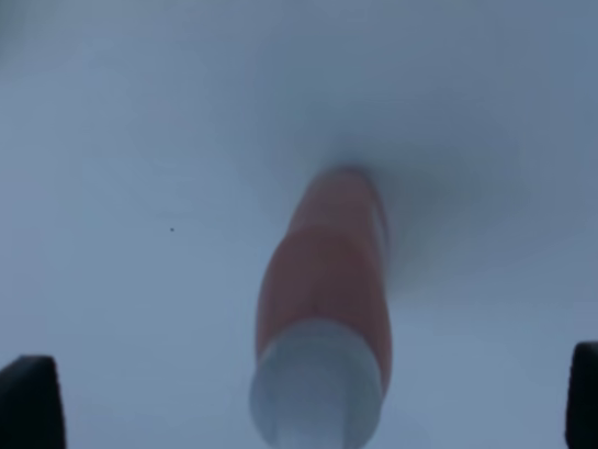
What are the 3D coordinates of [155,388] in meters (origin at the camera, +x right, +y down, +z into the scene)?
(-0.058, 0.066, 0.269)

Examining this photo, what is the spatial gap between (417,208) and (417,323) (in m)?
0.04

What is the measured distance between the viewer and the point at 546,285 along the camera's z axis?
0.804 ft

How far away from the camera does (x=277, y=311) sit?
160 mm

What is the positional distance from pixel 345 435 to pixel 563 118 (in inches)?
5.79

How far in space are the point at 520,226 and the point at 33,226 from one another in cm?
18.4

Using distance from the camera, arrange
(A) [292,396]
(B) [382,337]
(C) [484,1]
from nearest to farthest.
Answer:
(A) [292,396] → (B) [382,337] → (C) [484,1]

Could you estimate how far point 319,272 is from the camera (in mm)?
166

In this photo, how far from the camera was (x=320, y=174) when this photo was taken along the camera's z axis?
0.24 metres

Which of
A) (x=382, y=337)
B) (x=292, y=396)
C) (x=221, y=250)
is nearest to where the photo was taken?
(x=292, y=396)

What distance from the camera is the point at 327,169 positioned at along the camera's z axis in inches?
9.57

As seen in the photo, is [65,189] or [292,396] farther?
[65,189]

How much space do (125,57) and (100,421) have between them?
147 millimetres

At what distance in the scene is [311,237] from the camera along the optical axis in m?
0.18

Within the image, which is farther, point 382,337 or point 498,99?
point 498,99

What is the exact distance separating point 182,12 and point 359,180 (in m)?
0.09

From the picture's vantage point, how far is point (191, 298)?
0.850 ft

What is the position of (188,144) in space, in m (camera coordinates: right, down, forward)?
(-0.041, -0.030, 0.246)

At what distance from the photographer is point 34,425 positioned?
0.355 ft

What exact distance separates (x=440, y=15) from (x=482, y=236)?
0.08 m

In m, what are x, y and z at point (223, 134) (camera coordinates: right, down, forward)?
(-0.028, -0.033, 0.244)

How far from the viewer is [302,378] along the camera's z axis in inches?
5.60

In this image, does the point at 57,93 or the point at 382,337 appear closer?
the point at 382,337
